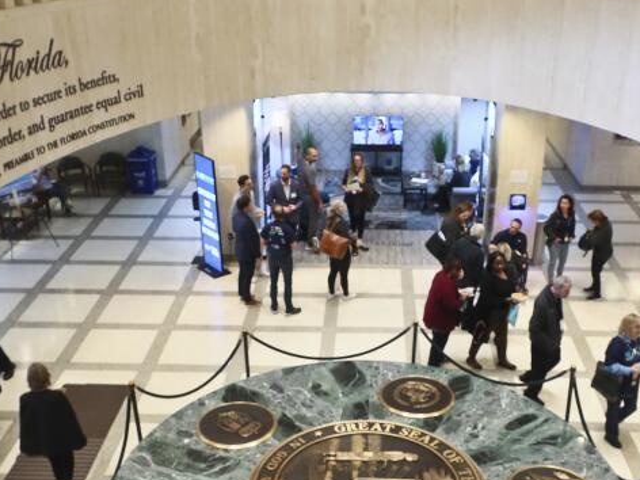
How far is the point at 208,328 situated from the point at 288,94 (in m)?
3.19

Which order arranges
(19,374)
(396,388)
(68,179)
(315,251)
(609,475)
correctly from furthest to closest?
(68,179)
(315,251)
(19,374)
(396,388)
(609,475)

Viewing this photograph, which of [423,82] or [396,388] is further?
[423,82]

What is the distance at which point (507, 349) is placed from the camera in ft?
31.3

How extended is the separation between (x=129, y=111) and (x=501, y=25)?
4.52m

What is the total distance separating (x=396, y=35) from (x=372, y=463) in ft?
19.1

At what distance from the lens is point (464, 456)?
6709 mm

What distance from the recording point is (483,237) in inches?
474

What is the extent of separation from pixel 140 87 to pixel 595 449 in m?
6.06

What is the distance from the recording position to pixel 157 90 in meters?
9.25

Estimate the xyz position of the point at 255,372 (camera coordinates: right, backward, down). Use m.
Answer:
(-0.73, -9.01, 1.54)

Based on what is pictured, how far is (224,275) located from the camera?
38.6 feet

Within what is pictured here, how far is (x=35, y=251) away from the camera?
42.1 ft

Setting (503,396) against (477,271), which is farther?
(477,271)

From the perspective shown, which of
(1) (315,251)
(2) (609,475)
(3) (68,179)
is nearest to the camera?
(2) (609,475)

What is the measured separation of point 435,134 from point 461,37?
4799mm

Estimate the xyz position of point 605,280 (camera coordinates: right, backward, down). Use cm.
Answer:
(422, -1145, 61)

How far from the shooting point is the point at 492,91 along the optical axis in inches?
402

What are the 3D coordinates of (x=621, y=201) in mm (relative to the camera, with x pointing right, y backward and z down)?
(5720, -14835, -695)

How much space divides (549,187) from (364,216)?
481cm

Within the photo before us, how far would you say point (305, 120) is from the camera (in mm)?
15023

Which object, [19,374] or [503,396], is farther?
[19,374]

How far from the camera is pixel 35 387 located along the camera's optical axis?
6360mm
